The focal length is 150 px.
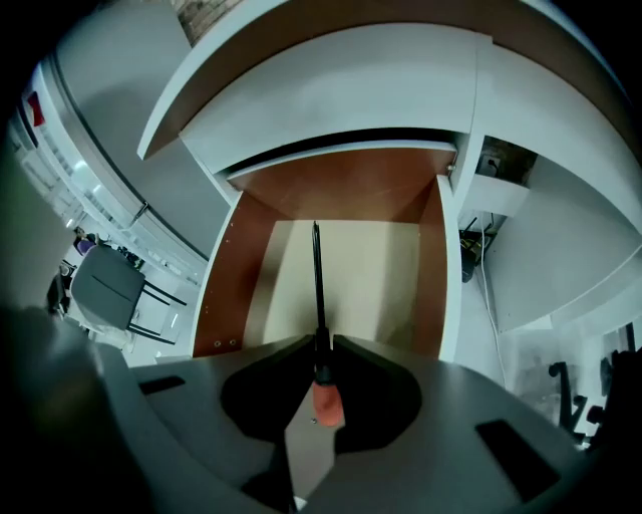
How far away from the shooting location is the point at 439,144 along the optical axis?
3.94 inches

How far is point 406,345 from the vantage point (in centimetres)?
16.7

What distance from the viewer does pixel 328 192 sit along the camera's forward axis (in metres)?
0.196

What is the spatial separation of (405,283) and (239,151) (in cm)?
27.5

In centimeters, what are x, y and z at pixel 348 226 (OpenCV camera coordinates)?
(4.0, -5.4, 23.9)

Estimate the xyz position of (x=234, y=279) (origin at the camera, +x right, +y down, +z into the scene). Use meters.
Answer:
(-0.143, 0.031, 0.222)

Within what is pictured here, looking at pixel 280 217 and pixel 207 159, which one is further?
pixel 280 217

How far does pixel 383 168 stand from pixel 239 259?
239 millimetres

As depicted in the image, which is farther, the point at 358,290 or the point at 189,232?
the point at 189,232

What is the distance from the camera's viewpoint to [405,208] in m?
0.187

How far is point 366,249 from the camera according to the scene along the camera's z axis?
21.9 cm

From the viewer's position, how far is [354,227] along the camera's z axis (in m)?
0.235

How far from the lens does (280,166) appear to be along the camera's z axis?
0.164 metres

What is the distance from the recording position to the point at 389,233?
215mm

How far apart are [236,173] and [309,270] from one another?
188 millimetres

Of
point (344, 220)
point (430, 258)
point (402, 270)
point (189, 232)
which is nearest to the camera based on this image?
point (430, 258)

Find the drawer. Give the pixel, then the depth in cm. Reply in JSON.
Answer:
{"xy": [236, 281], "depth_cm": 22.4}

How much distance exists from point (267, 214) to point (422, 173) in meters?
0.251
